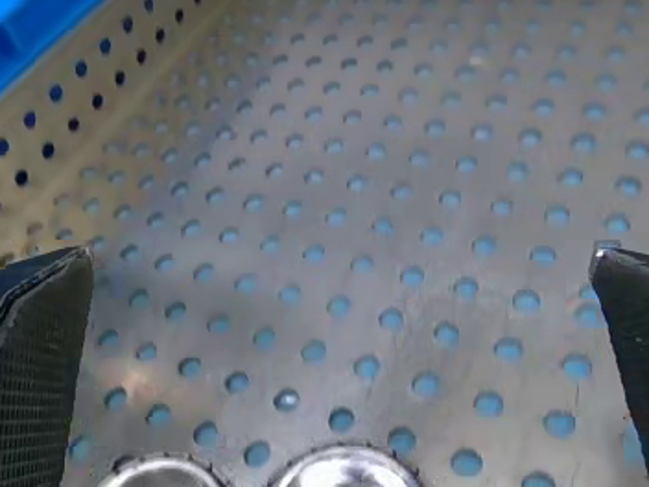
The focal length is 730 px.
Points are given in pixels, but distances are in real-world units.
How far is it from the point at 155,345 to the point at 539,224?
0.110m

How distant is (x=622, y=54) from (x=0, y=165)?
21.1 cm

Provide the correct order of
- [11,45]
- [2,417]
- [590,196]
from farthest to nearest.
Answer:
[11,45] → [590,196] → [2,417]

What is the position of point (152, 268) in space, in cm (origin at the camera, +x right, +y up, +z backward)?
(-5.3, -0.8, -22.3)

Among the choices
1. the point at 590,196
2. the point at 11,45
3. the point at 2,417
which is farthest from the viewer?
the point at 11,45

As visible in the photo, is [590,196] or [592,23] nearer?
[590,196]

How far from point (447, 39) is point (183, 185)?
11.1 cm

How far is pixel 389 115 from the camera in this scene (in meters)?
0.247

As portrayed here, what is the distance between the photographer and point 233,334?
0.199 meters

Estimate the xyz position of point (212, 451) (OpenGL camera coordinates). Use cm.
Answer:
(-2.7, -5.0, -17.7)

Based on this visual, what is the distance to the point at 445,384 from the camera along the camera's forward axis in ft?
0.571

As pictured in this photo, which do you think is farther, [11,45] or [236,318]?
[11,45]

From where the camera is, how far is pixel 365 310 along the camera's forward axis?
0.194 m

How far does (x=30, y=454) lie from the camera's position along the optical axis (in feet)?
0.246

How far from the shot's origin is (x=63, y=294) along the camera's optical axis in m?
0.088

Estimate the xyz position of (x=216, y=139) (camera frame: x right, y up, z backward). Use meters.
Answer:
(-0.039, 0.038, -0.260)

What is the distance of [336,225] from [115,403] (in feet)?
0.263

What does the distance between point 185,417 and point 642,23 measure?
195 millimetres

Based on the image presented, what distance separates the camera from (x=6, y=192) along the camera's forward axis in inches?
9.66

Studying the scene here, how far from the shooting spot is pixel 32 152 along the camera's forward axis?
0.827 ft

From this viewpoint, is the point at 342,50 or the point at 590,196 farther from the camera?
the point at 342,50

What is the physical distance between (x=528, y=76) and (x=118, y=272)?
0.484 feet

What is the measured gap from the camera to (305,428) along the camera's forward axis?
0.175m
